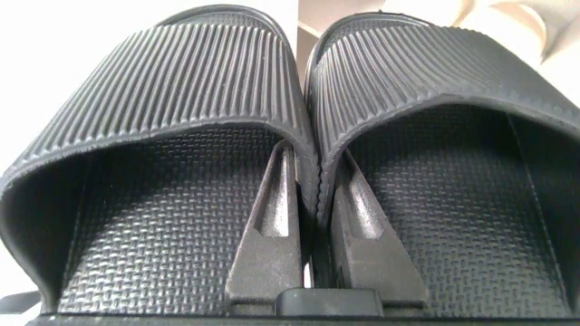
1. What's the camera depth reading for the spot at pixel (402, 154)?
Around 6.3 inches
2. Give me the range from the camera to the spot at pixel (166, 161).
Around 5.9 inches
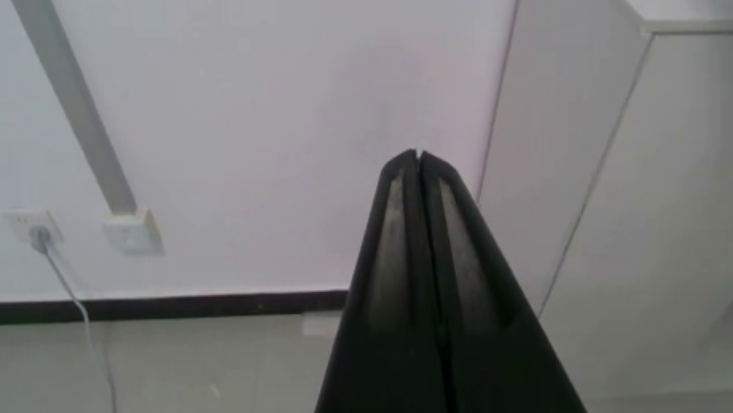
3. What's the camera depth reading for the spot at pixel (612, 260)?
Around 21.2 inches
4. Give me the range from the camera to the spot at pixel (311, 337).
Around 41.6 inches
